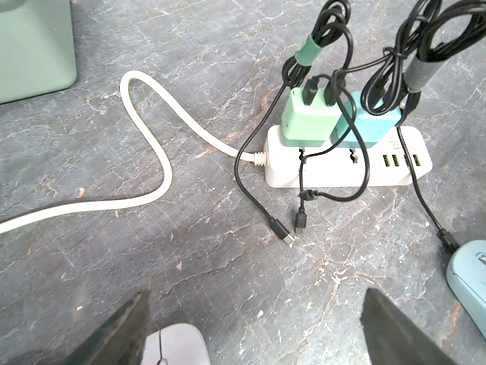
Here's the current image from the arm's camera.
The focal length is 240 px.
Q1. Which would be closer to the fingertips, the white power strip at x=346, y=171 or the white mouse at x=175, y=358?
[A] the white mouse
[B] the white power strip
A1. A

